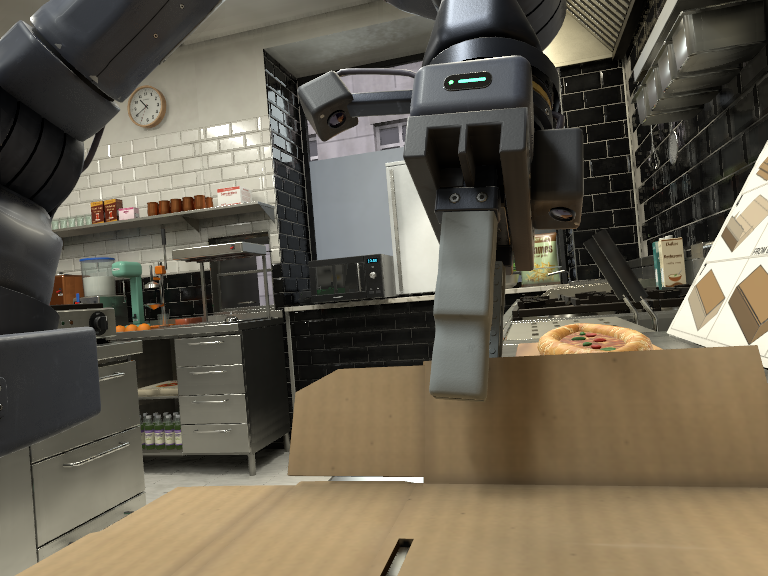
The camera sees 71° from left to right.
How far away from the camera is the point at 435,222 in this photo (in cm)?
25.4

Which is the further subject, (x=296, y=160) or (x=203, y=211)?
(x=296, y=160)

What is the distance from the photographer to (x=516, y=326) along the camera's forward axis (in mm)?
1048

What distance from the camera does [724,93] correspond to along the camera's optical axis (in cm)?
167.6

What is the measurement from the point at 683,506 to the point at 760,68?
1667mm

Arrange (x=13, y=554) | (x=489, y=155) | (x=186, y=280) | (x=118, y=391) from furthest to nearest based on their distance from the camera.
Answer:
1. (x=186, y=280)
2. (x=118, y=391)
3. (x=13, y=554)
4. (x=489, y=155)

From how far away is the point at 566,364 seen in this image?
0.217 m

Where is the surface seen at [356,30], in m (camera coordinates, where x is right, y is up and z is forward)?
(-0.182, 1.702, 3.565)

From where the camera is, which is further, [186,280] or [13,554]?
[186,280]

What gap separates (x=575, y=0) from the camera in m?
2.949

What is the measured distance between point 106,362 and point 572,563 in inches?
75.21

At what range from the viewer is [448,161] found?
0.228 meters

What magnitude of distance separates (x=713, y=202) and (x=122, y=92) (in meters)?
1.951

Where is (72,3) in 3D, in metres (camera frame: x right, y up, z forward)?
(-0.251, 0.229, 0.435)

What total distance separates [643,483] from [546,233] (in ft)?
10.808

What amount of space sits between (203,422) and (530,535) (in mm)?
3300

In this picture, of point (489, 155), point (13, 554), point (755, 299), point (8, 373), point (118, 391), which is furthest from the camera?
point (118, 391)

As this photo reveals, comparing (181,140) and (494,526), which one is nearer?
(494,526)

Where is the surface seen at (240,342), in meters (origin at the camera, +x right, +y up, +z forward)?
(-0.830, -0.315, 3.120)

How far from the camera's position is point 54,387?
406 millimetres

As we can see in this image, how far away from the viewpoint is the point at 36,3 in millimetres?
3223

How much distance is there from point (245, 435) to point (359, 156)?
7.215 ft

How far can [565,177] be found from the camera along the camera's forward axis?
0.230 meters
